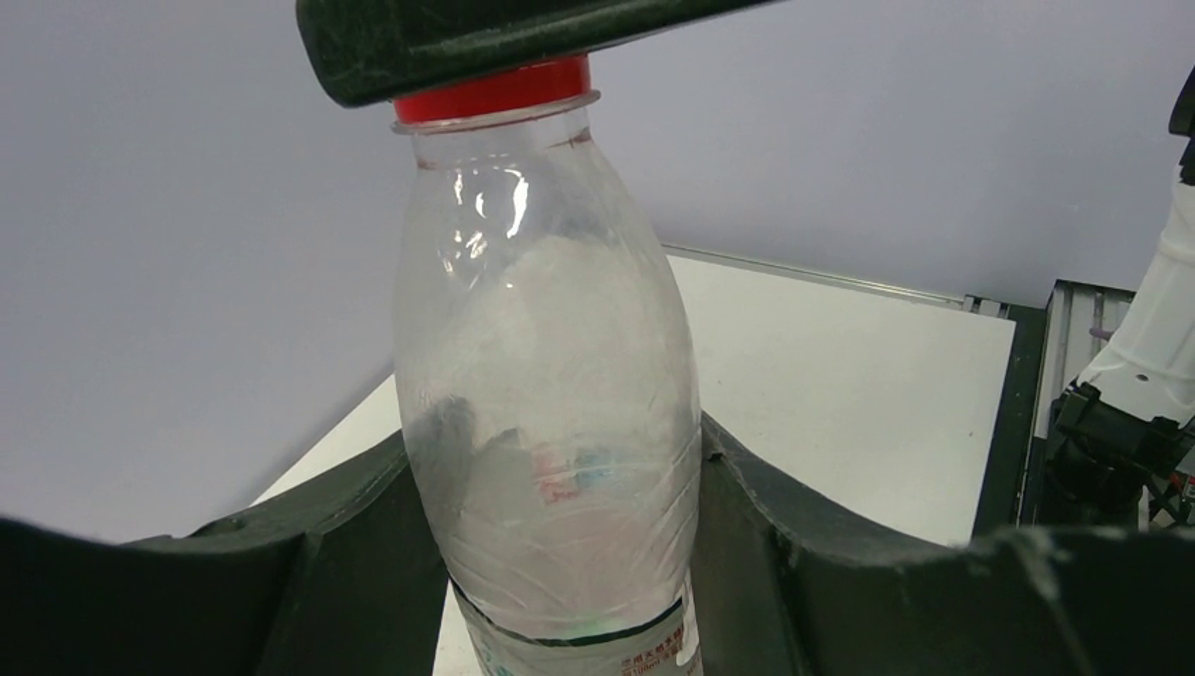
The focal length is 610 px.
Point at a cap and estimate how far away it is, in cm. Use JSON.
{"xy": [554, 80], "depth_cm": 8.3}
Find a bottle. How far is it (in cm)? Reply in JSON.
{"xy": [546, 373], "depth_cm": 9.0}
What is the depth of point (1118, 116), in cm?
60.9
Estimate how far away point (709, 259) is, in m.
0.943
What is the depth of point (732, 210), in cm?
92.5
